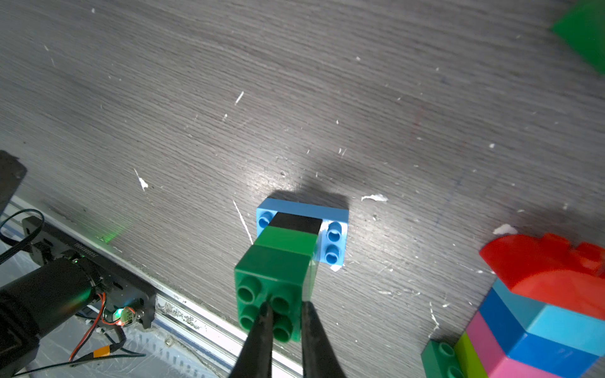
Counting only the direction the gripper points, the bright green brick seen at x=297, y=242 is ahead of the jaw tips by 27 mm.
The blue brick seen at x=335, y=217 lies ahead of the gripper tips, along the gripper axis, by 54 mm.
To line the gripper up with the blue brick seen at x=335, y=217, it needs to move 27 mm to the right.
